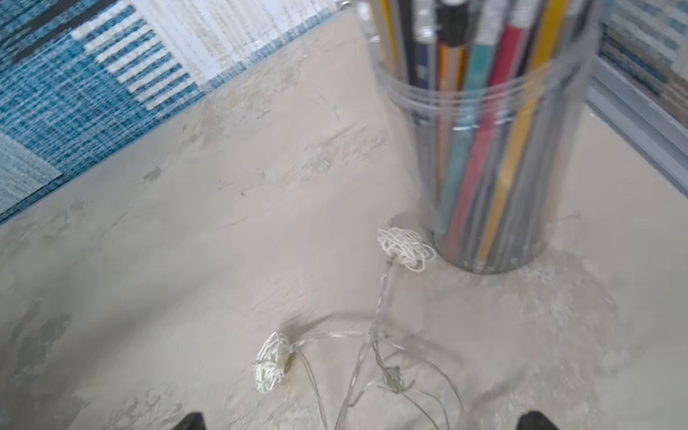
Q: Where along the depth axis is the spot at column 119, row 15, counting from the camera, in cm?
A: 42.2
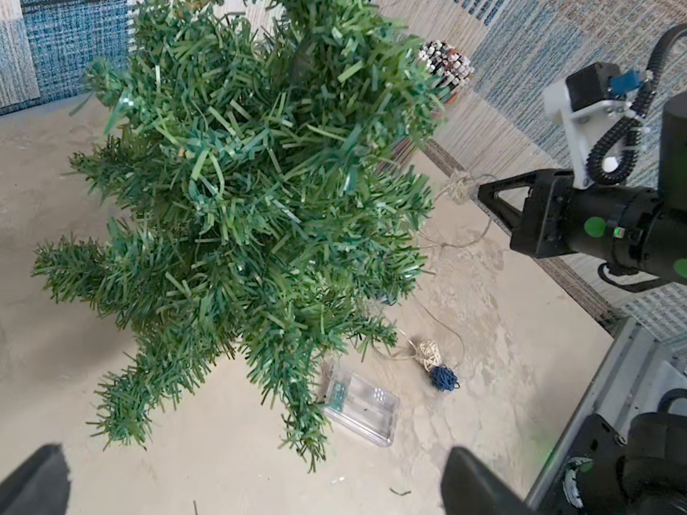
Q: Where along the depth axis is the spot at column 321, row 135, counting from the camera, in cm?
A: 17.6
